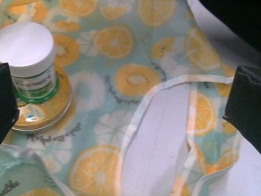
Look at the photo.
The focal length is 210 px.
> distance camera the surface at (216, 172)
Approximately 7.9 inches
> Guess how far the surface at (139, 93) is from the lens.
Approximately 8.8 inches
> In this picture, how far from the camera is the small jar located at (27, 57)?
Approximately 5.3 inches
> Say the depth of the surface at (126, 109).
Approximately 8.4 inches
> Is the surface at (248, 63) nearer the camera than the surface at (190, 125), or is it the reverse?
The surface at (190, 125)
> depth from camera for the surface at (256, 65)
Approximately 11.5 inches
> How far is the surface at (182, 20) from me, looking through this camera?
Approximately 9.0 inches
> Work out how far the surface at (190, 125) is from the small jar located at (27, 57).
Approximately 6.5 inches
